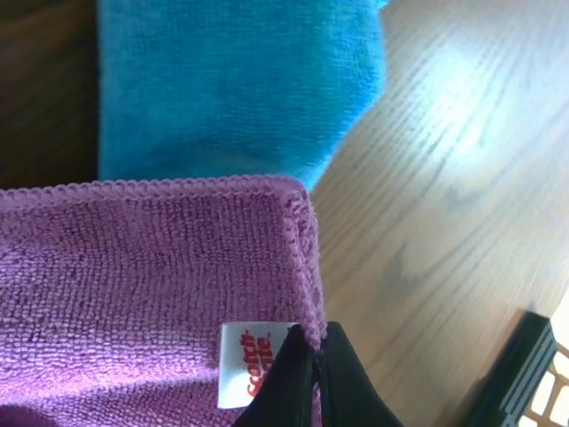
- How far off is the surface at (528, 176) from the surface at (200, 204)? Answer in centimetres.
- It comes to 31.8 centimetres.
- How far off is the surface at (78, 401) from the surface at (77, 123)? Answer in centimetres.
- It comes to 9.0 centimetres.
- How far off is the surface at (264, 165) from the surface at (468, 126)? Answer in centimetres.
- It comes to 20.1 centimetres.
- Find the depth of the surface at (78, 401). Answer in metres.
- 0.120 metres from the camera.
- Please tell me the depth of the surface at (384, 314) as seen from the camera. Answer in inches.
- 9.6 inches.
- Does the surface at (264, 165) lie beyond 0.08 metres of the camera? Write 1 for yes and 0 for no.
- 1
